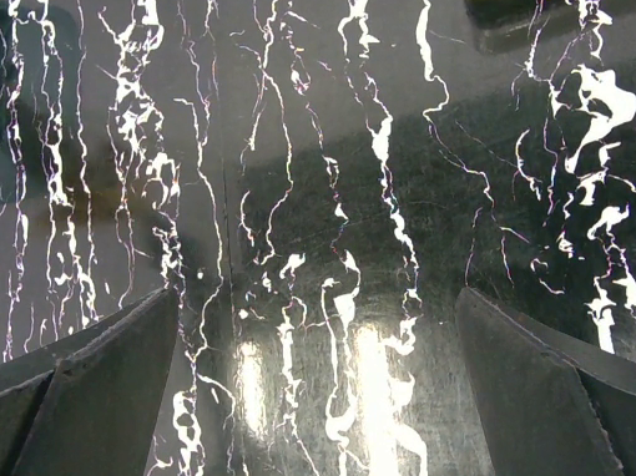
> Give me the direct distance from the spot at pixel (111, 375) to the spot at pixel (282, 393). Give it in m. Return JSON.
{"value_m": 0.242}
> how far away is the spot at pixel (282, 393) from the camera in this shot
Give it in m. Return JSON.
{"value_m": 0.332}
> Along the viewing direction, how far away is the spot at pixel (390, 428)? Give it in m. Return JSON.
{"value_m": 0.295}
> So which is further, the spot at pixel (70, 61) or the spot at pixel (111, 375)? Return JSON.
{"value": "spot at pixel (70, 61)"}
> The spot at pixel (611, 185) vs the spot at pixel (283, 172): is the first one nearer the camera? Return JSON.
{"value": true}
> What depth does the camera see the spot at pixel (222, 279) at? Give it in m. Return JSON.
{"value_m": 0.361}
